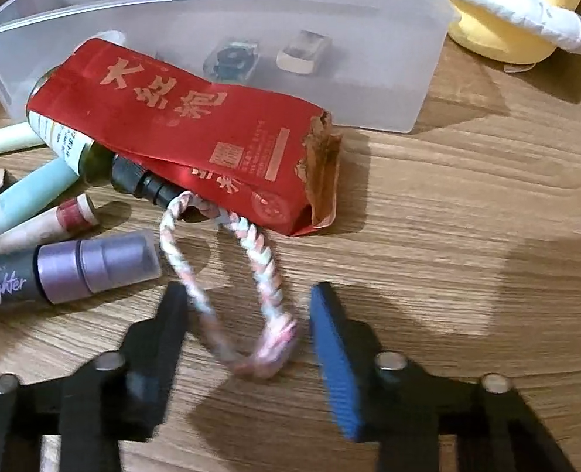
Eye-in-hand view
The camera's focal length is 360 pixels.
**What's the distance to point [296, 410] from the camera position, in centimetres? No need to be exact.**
~11 cm

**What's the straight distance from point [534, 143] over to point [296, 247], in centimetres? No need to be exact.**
~17 cm

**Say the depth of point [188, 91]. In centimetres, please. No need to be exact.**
~15 cm

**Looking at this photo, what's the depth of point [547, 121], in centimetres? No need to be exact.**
~20 cm

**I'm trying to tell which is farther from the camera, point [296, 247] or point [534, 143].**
point [534, 143]

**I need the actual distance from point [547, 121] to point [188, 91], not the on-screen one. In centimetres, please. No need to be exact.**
~24 cm

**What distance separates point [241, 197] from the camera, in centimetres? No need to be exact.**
~13 cm

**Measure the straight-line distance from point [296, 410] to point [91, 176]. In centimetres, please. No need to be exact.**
~12 cm

